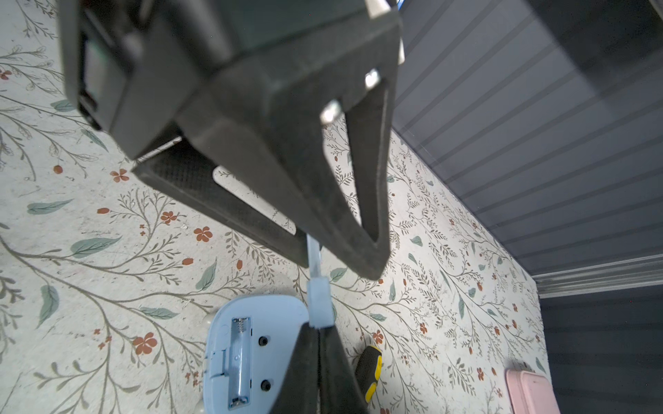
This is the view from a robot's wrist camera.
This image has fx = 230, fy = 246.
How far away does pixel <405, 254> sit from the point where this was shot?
Approximately 0.394 meters.
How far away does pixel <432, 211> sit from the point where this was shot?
Approximately 0.491 meters.
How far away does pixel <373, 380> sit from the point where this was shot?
Approximately 0.249 meters.
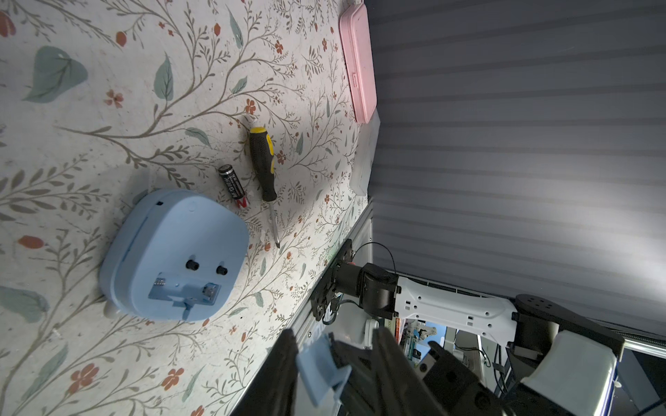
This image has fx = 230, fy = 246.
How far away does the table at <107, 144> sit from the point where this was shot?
Approximately 0.153 meters.
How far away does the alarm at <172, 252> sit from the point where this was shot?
Approximately 0.162 meters.
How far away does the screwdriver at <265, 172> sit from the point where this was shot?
Approximately 0.266 meters.
